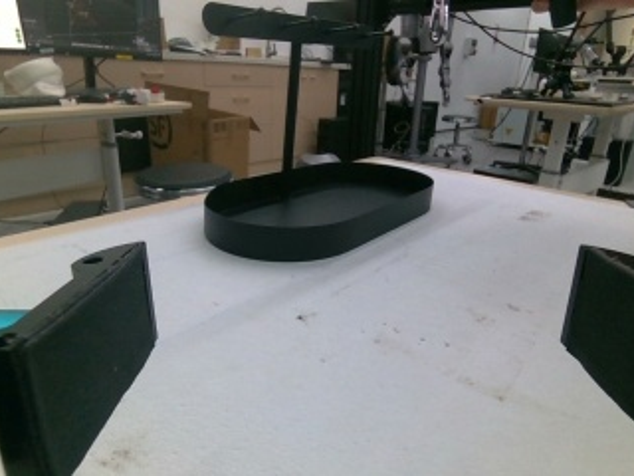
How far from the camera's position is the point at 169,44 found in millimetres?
2529

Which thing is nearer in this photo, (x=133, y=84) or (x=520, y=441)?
(x=520, y=441)

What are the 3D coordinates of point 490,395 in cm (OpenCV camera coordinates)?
(8.6, 7.8, 21.3)

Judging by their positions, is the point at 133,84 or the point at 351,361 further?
the point at 133,84

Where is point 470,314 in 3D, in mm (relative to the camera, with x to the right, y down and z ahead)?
(102, 51, 286)

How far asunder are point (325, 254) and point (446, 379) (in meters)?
0.158

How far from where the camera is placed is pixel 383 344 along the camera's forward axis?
0.820ft

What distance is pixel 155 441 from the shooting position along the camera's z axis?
0.178 meters

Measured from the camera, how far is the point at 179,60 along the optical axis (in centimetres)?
248.7

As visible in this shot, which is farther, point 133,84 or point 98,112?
point 133,84

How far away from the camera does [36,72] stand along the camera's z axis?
5.019ft

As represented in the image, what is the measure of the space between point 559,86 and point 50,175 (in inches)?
94.14

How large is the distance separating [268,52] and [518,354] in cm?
305.1

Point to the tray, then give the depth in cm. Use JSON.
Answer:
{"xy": [292, 238], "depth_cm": 34.1}

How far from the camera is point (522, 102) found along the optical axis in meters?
1.958

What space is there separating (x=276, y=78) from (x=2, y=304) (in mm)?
2967

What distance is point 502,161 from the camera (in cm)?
325.7

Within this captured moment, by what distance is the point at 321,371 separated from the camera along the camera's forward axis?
0.225 metres
